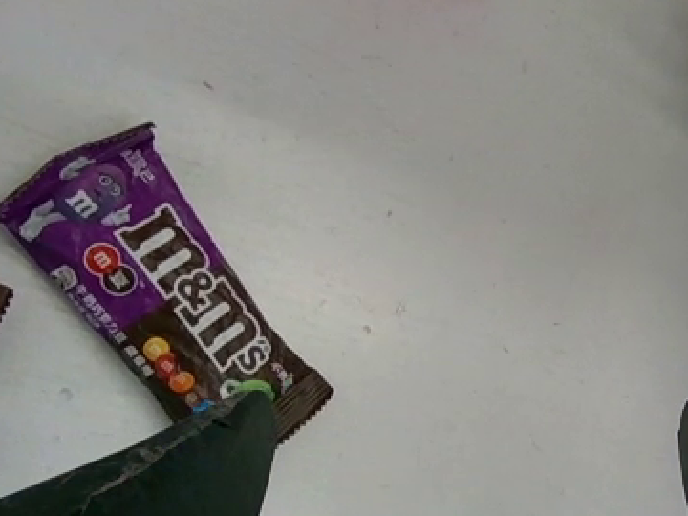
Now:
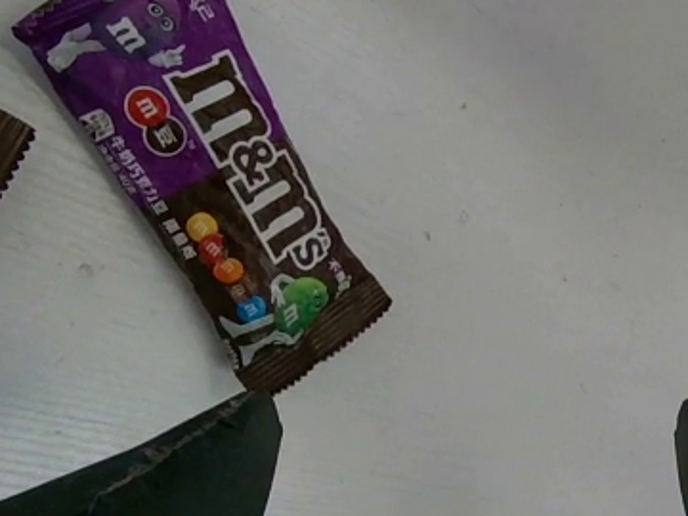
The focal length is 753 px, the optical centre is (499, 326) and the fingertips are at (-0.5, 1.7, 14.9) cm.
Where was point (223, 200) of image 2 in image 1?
[172, 325]
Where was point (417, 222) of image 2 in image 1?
[355, 319]
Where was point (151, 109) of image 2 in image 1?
[106, 260]
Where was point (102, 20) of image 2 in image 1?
[62, 195]
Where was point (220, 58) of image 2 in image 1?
[161, 210]
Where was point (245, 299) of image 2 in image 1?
[198, 403]
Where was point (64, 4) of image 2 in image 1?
[29, 190]
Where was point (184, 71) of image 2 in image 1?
[131, 226]
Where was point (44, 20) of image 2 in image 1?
[14, 204]
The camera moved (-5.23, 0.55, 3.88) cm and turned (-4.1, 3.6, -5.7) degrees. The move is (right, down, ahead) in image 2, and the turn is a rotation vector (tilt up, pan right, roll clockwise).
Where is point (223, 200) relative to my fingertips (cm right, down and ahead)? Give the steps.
Match in image 1: (172, 325)
Lens distortion: small
Without the rotation = (172, 325) rotated by (4.1, -3.6, 5.7) degrees = (117, 234)
Disparity in x = 117 - 223 = -106 px
Pixels from centre = 117 - 499 = -382 px
Depth = (focal length * move right - pixels from centre * move ahead) / disparity = (753 * (-5.23) - (-382) * 3.88) / (-106) = (-3938.19 - (-1482.16)) / (-106) = -2456.03 / (-106) = 23.2 cm
Right of the camera = (x - centre x) * depth / focal length = (223 - 499) * 23.2 / 753 = -8.5 cm
Down from the camera = (y - centre y) * depth / focal length = (200 - 326) * 23.2 / 753 = -3.9 cm
Offset = (right, down, depth) - fingertips = (-8.5, -3.9, 23.2) - (-0.5, 1.7, 14.9) = (-8.0, -5.6, 8.3) cm
Between the fingers? no
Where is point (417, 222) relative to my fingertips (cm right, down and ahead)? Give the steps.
Match in image 1: (355, 319)
Lens distortion: small
Without the rotation = (355, 319) rotated by (4.1, -3.6, 5.7) degrees = (309, 248)
Disparity in x = 309 - 417 = -108 px
Pixels from centre = 309 - 499 = -190 px
Depth = (focal length * move right - pixels from centre * move ahead) / disparity = (753 * (-5.23) - (-190) * 3.88) / (-108) = (-3938.19 - (-737.2)) / (-108) = -3200.99 / (-108) = 29.6 cm
Right of the camera = (x - centre x) * depth / focal length = (417 - 499) * 29.6 / 753 = -3.2 cm
Down from the camera = (y - centre y) * depth / focal length = (222 - 326) * 29.6 / 753 = -4.1 cm
Offset = (right, down, depth) - fingertips = (-3.2, -4.1, 29.6) - (-0.5, 1.7, 14.9) = (-2.7, -5.8, 14.7) cm
Between the fingers? no
